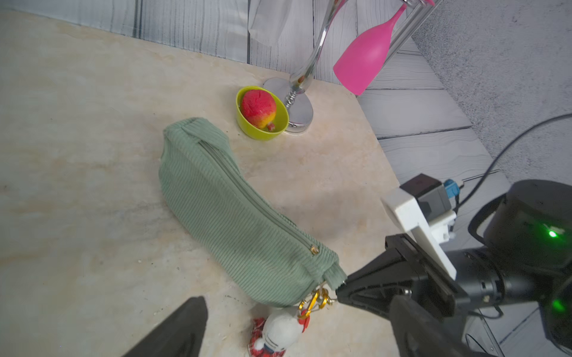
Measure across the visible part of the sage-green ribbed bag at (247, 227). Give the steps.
True size ≈ 25.1 cm
Endpoints: (164, 138), (308, 292)
Size in the image = √((308 - 164)² + (292 - 138)²) = 211 px
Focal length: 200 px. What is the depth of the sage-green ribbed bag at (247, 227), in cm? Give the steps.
Distance = focal length · true size / size in the image = 200 · 25.1 / 211 = 23.8 cm
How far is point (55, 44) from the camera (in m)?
0.31
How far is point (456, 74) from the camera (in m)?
0.54
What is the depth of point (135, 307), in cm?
23.7
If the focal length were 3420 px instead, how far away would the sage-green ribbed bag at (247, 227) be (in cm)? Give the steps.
Distance = focal length · true size / size in the image = 3420 · 25.1 / 211 = 406.8 cm
